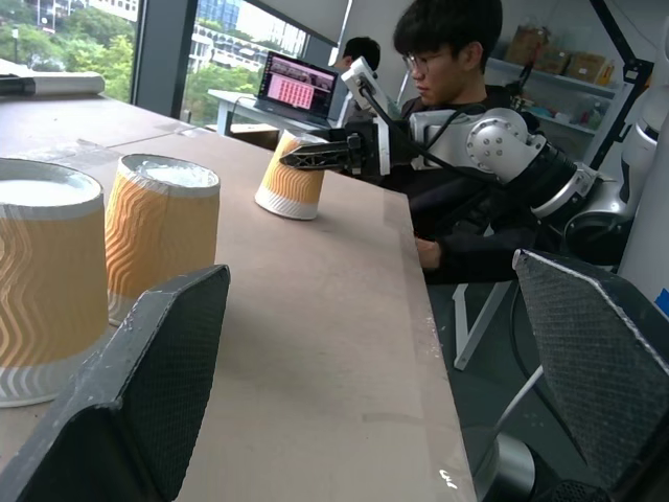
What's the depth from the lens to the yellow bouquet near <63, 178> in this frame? No yellow bouquet in view
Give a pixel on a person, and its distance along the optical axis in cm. <444, 74>, 86.0 centimetres
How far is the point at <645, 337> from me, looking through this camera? About 6.2 centimetres
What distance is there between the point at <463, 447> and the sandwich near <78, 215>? Not in the image
